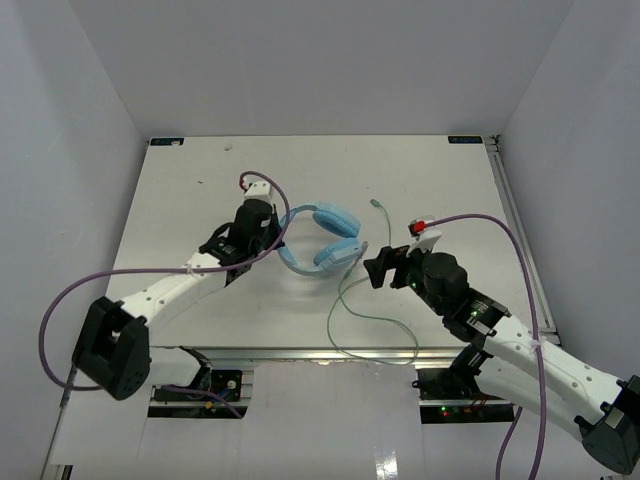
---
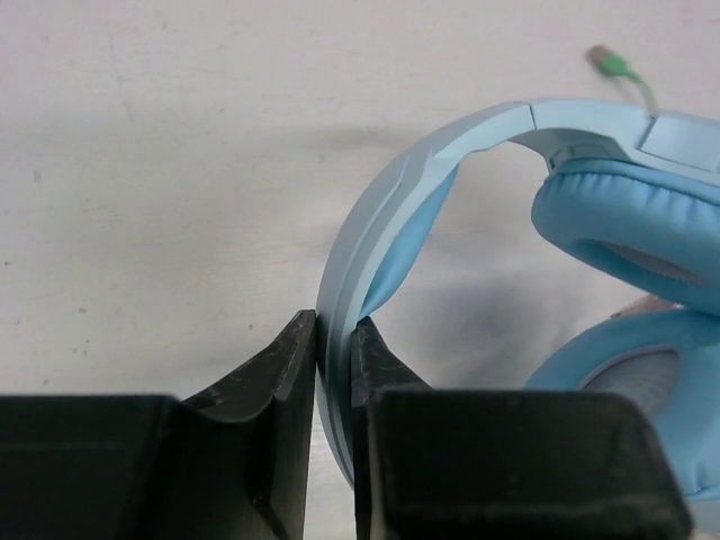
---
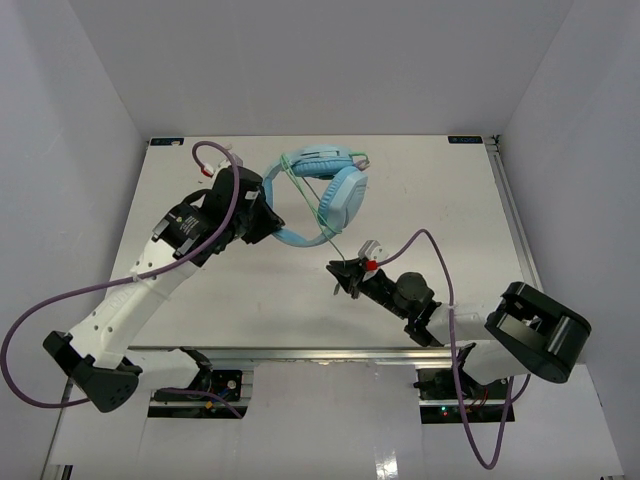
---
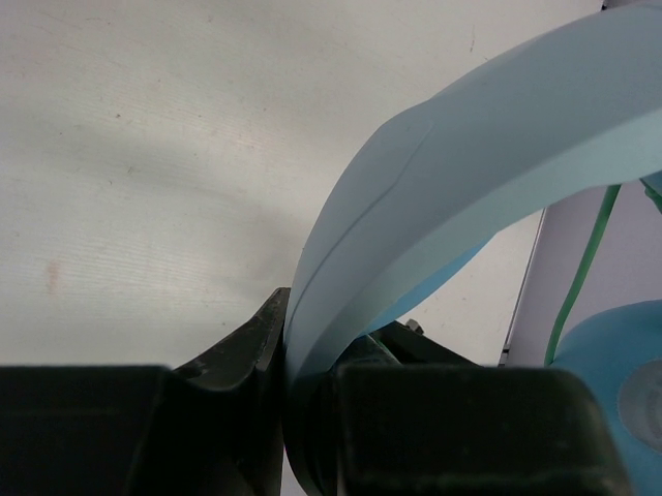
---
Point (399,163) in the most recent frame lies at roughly 0.073 m from the camera.
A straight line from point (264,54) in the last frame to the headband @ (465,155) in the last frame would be 0.379 m long.
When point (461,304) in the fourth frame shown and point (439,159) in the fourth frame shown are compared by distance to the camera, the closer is point (439,159) in the fourth frame shown.
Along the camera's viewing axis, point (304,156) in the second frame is 0.288 m out.
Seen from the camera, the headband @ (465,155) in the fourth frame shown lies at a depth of 0.062 m.
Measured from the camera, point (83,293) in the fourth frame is 0.350 m away.
